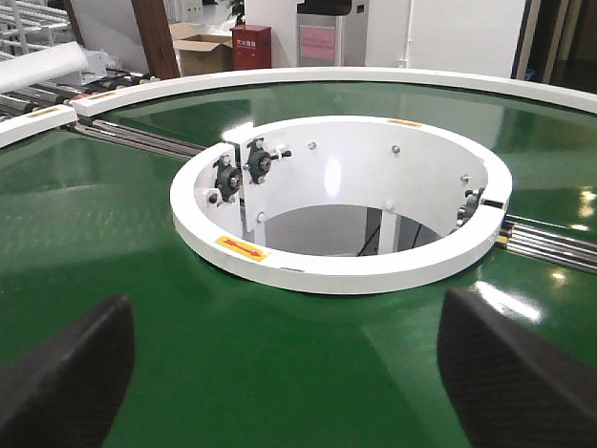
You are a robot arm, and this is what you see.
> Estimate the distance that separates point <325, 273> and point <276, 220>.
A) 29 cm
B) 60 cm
B
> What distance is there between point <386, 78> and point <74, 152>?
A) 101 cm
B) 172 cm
A
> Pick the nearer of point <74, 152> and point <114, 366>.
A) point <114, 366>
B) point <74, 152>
A
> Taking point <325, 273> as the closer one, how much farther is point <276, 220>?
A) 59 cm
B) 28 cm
A
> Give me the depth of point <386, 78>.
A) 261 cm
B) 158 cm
B
